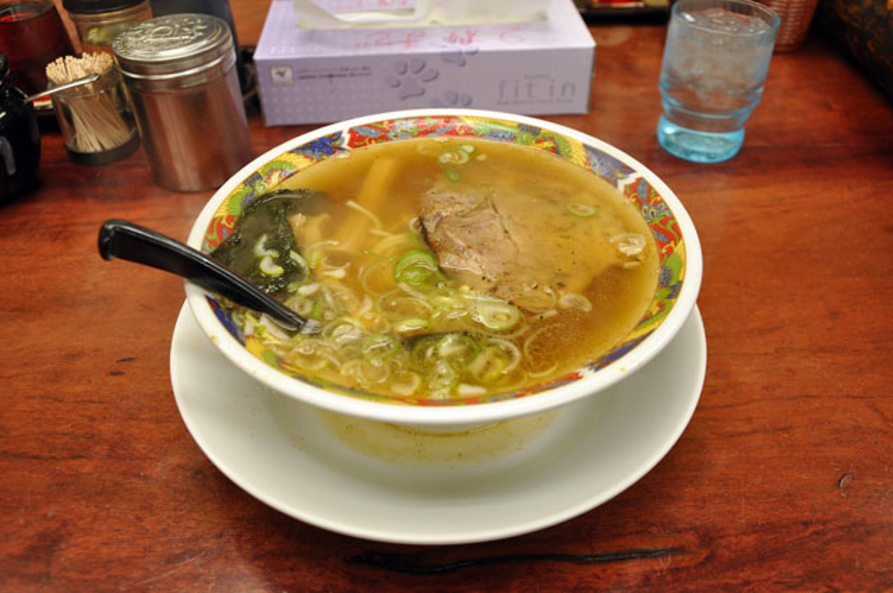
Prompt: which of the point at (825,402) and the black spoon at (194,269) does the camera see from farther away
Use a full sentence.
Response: Comparing the point at (825,402) with the black spoon at (194,269), the object at greater depth is the point at (825,402).

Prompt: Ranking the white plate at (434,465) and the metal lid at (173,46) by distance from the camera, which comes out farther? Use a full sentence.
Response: As for the white plate at (434,465) and the metal lid at (173,46), the farther away is the metal lid.

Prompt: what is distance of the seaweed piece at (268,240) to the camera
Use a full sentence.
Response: From the lens, the seaweed piece at (268,240) is about 16.6 inches away.

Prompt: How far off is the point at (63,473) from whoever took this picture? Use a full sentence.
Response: From the viewpoint of this photo, the point at (63,473) is 15.6 inches away.

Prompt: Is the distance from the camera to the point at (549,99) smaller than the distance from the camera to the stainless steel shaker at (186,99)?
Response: nope

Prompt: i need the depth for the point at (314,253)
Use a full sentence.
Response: Looking through the camera, the point at (314,253) is about 17.0 inches away.

